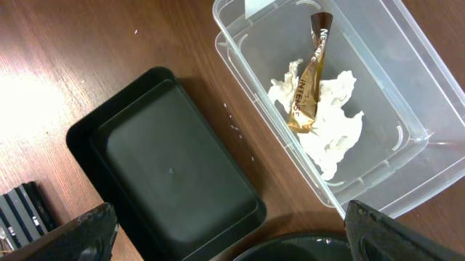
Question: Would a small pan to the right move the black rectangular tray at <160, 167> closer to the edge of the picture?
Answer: Yes

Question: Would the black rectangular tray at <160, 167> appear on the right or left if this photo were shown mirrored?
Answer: Right

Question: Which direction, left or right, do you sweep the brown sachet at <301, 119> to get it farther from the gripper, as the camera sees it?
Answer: Right

